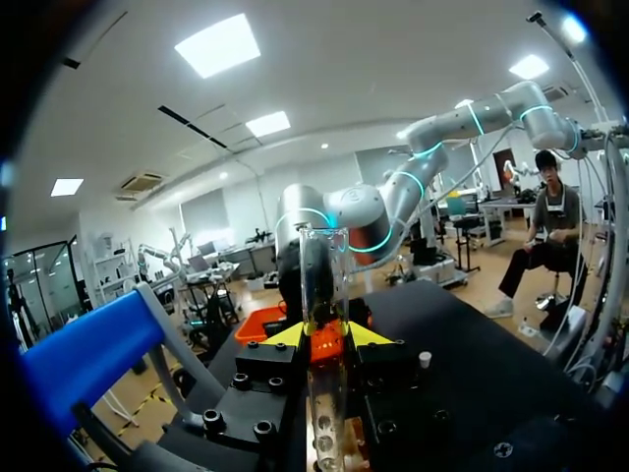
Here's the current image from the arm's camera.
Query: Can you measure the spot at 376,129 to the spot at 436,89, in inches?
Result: 62.9 in
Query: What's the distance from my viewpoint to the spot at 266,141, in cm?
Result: 337.6 cm
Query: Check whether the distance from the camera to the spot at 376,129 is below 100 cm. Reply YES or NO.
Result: NO
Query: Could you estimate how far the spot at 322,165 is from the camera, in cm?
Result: 503.6 cm
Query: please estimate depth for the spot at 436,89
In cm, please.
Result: 217.9 cm
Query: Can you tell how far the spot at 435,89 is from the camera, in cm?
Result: 218.6 cm
